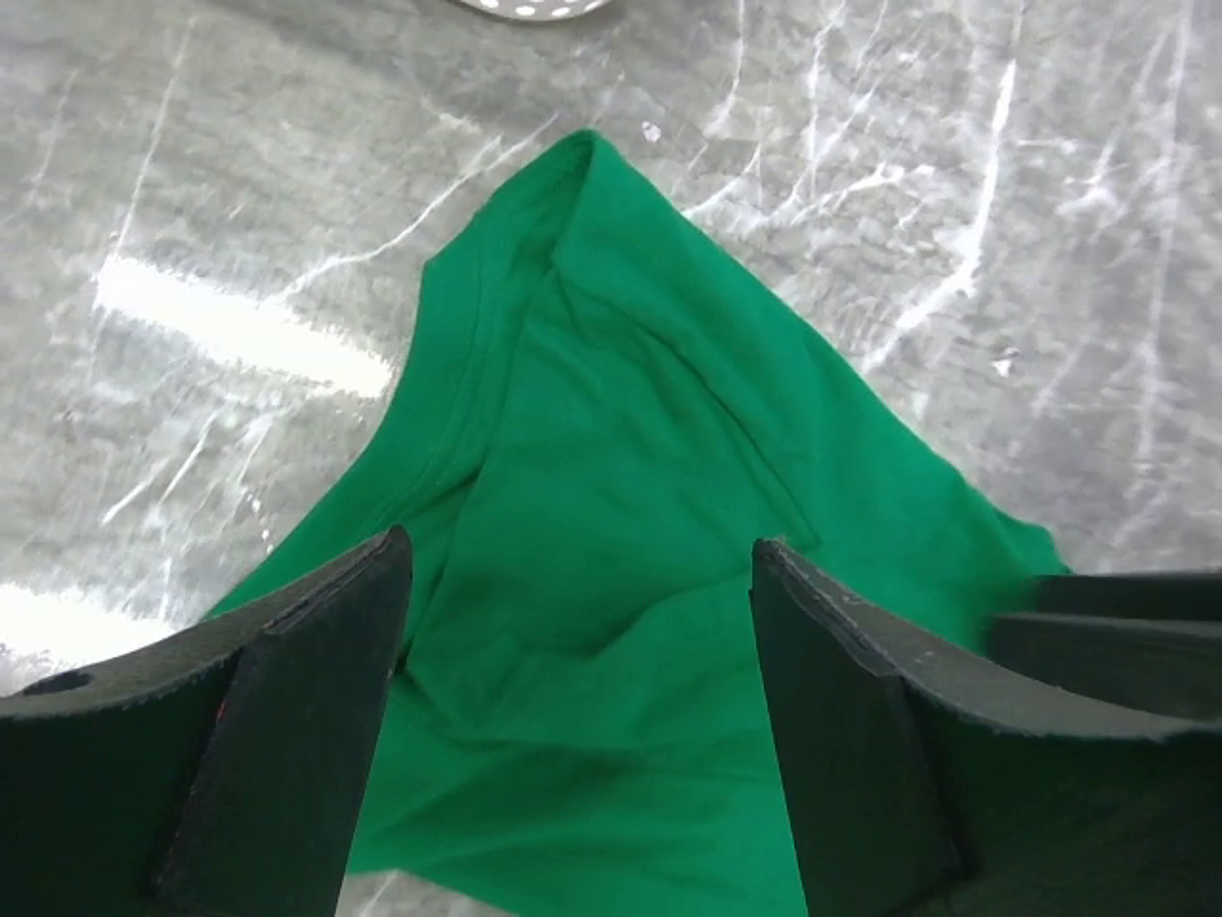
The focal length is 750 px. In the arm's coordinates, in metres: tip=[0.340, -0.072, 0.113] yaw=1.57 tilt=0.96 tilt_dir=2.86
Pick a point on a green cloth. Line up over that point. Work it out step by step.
Green cloth: pixel (613, 415)
Where the gripper would land: (485, 527)
Offset right in the image ≈ 0.041 m
Offset up in the image ≈ 0.036 m
Image right, in the arm's axes = (cos(yaw), sin(yaw)) = (cos(1.57), sin(1.57)) = (0.001, 1.000)
Image up, in the arm's axes = (-sin(yaw), cos(yaw)) = (-1.000, 0.001)
Move = offset right × image right + offset up × image up = 0.041 × (0.001, 1.000) + 0.036 × (-1.000, 0.001) = (-0.036, 0.041) m
Target = tip + move = (0.340, -0.072) + (-0.036, 0.041) = (0.304, -0.031) m
Distance to move = √((-0.036)² + 0.041²) = 0.055 m
Lined up before the move (within 0.02 m)? 0.055 ≥ 0.02, so no
